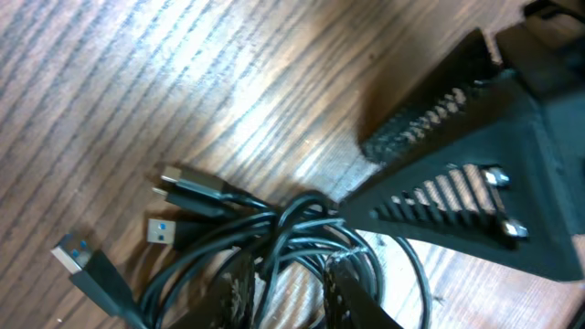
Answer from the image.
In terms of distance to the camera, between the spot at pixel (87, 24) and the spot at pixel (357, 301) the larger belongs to the spot at pixel (87, 24).
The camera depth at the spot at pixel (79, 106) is 12.6cm.
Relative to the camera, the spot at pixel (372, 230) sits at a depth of 13.4cm.
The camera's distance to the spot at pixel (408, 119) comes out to 15.5cm.
